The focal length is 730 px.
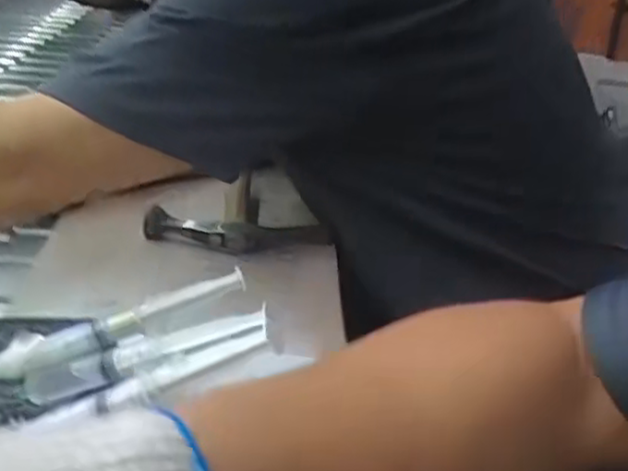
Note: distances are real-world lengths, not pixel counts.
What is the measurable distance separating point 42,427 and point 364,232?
0.469 metres

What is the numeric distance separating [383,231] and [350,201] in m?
0.042

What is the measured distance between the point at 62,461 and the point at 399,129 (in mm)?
485

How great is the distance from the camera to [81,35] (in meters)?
1.910

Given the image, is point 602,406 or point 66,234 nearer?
point 602,406

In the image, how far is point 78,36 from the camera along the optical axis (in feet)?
6.279

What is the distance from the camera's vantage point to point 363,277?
67.0cm

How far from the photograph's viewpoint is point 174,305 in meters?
0.432

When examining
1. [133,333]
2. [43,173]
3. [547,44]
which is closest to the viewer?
[133,333]

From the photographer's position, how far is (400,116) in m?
0.606

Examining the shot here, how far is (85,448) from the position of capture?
0.625 ft

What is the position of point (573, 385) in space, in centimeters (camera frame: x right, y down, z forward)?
(10.7, 6.2, 30.2)

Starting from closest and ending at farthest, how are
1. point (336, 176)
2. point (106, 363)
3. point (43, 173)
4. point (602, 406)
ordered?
point (602, 406) < point (106, 363) < point (43, 173) < point (336, 176)

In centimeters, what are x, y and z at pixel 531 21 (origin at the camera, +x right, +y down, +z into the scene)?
(21.3, -20.9, 71.8)

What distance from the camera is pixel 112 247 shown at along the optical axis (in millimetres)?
638

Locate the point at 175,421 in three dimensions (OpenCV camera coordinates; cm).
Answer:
(-4.1, 5.5, 21.3)

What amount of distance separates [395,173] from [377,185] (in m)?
0.023

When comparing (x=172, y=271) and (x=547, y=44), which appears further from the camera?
(x=547, y=44)

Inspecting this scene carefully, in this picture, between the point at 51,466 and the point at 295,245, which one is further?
the point at 295,245

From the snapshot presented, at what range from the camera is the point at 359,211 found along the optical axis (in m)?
0.634

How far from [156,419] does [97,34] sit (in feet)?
6.044

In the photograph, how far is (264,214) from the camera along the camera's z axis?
0.813 metres

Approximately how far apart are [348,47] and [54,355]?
31.9 cm
